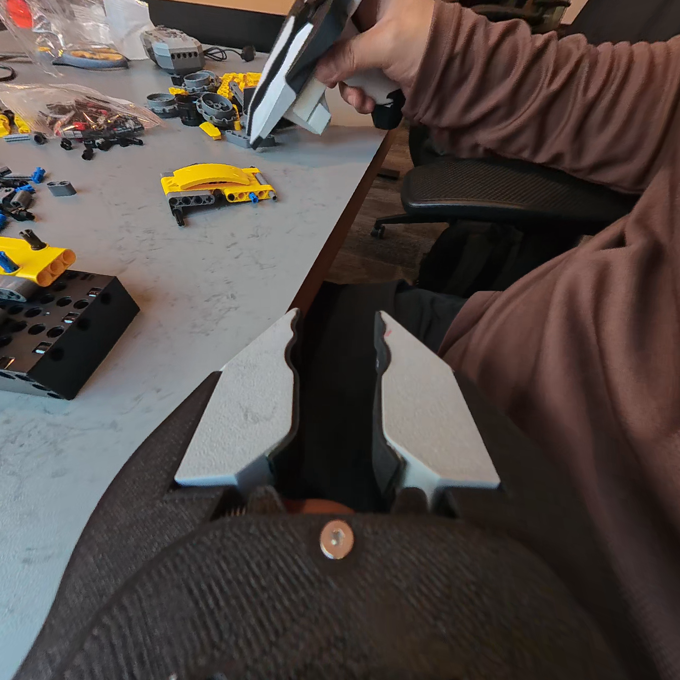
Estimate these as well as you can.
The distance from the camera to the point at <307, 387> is 0.23 meters.
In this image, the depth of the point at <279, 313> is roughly 0.16 meters.
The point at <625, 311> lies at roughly 0.13 meters from the camera.
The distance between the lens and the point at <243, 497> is 0.06 meters.
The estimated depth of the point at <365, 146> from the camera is 0.31 meters.
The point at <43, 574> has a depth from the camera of 0.09 meters.
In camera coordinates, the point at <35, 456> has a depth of 0.11 meters.
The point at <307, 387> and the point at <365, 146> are 0.26 meters apart.
